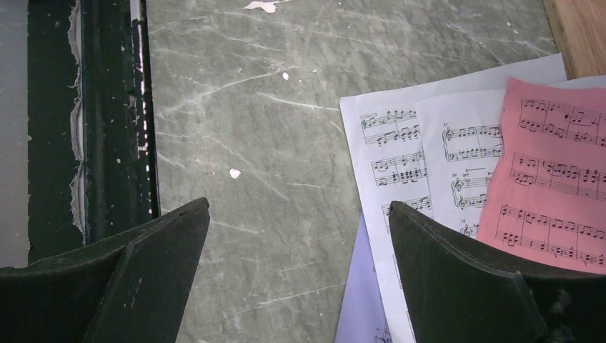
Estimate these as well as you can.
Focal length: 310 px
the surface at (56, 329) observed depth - 2.5 inches
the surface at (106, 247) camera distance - 3.5 inches
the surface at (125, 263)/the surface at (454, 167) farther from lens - the surface at (454, 167)
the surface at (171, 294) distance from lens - 4.4 inches
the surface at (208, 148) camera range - 11.5 inches
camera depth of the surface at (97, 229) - 11.0 inches
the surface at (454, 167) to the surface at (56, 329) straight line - 10.9 inches
